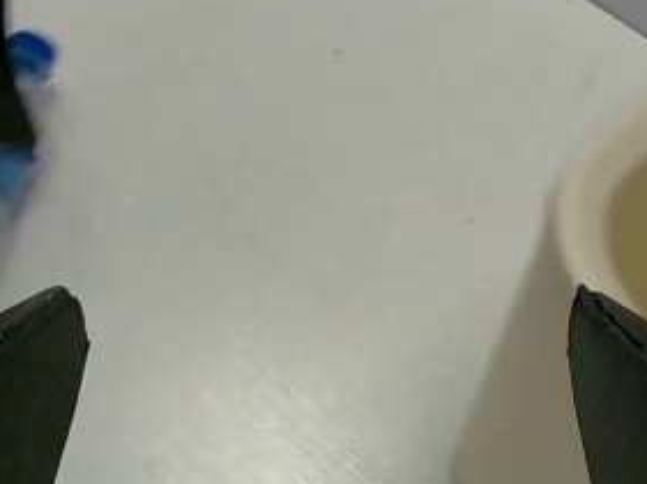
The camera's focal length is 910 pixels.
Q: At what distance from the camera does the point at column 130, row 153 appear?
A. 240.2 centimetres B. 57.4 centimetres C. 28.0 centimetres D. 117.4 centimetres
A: B
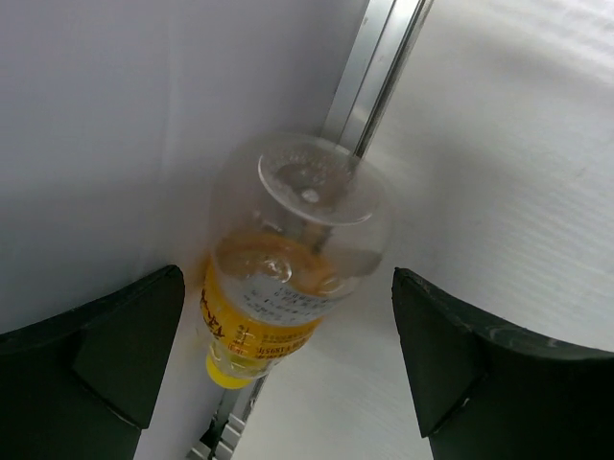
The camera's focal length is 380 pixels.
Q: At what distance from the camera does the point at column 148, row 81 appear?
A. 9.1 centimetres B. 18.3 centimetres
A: A
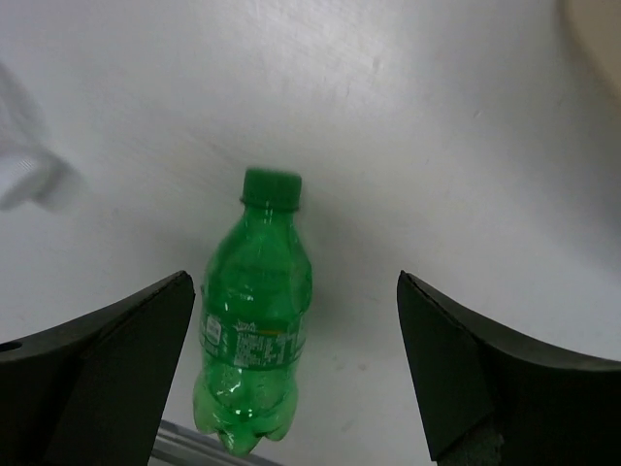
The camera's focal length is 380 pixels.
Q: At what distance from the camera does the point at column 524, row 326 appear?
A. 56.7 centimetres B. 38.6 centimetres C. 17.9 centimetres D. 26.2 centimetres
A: D
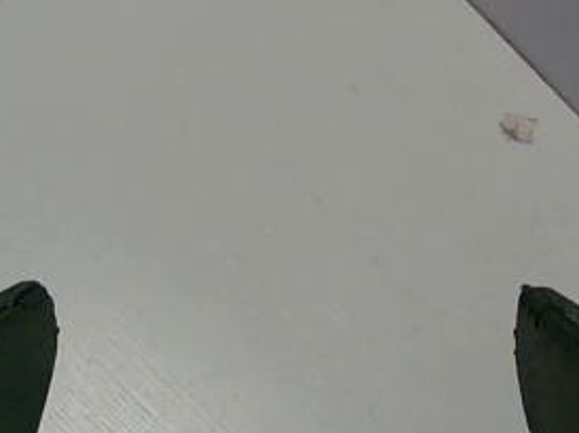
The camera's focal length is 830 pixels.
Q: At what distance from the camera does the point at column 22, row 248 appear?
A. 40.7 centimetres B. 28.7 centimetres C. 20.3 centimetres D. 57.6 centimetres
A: A
